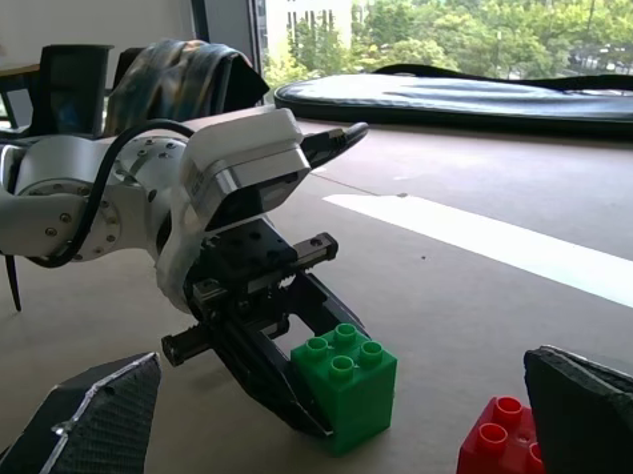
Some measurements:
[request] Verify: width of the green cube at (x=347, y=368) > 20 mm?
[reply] Yes
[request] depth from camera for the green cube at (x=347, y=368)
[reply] It's 0.202 m away.
